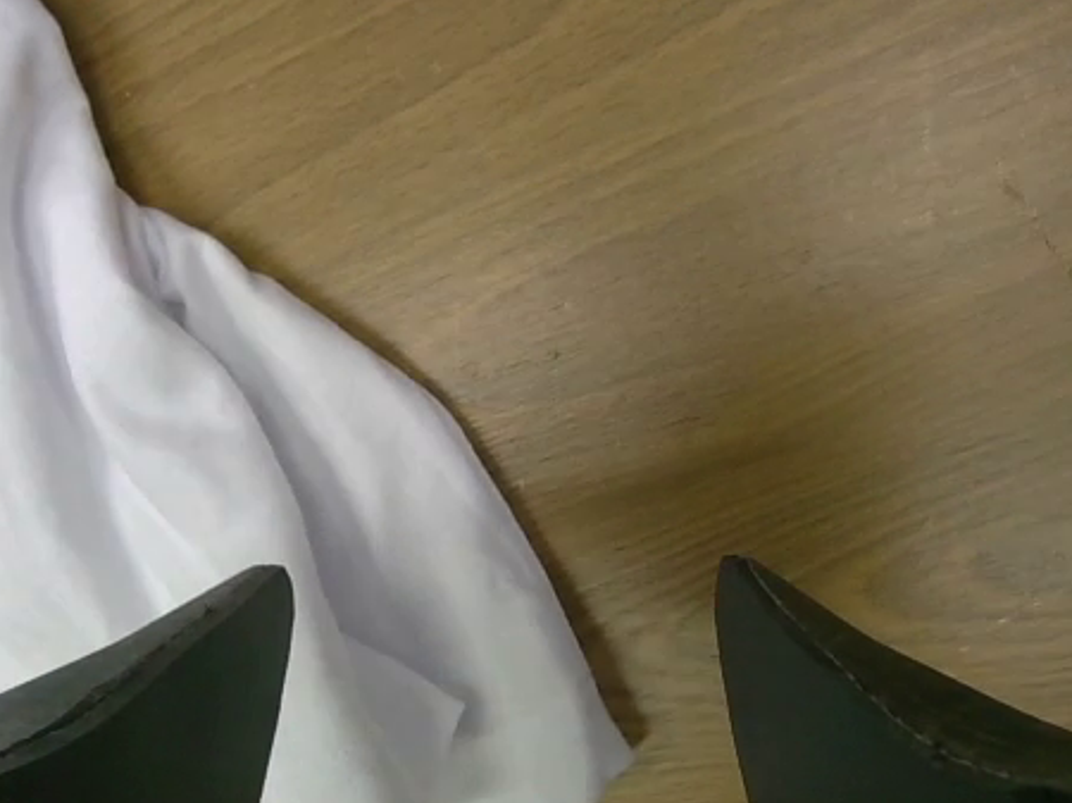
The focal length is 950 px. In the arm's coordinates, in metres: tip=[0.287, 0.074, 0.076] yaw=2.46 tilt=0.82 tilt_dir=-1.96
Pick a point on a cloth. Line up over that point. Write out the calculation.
Cloth: pixel (48, 418)
Going straight down, the gripper lands at: (582, 529)
Error right in the picture ≈ -0.113 m
Error up in the picture ≈ 0.025 m
Picture right, in the arm's axes = (cos(yaw), sin(yaw)) = (cos(2.46), sin(2.46)) = (-0.777, 0.630)
Picture up, in the arm's axes = (-sin(yaw), cos(yaw)) = (-0.630, -0.777)
Move = error right · picture right + error up · picture up = -0.113 · (-0.777, 0.630) + 0.025 · (-0.630, -0.777) = (0.072, -0.091) m
Goal = tip + move = (0.287, 0.074) + (0.072, -0.091) = (0.359, -0.017) m
Length of the move = √(0.072² + (-0.091)²) = 0.116 m
Already lined up (within 0.02 m)? 0.116 ≥ 0.02, so no
